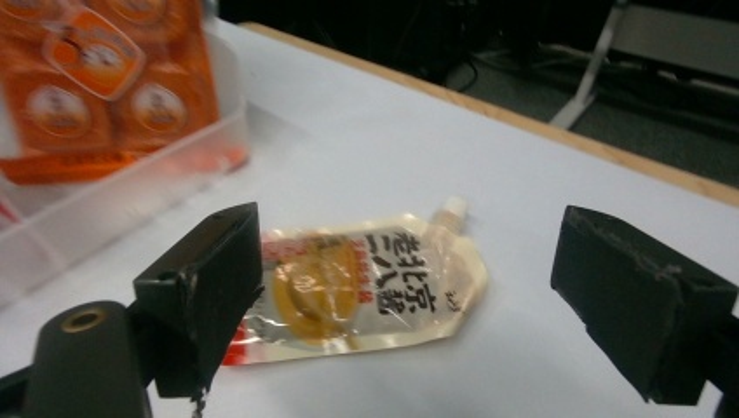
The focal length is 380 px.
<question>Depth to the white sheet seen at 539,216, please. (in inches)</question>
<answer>10.9 inches</answer>
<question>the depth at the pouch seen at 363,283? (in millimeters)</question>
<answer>220 millimeters</answer>
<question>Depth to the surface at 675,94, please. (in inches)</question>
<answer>62.2 inches</answer>
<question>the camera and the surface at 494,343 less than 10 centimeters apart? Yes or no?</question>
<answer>no</answer>
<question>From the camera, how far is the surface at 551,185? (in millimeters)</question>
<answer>300 millimeters</answer>
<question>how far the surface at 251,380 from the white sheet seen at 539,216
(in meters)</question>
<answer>0.219 meters</answer>
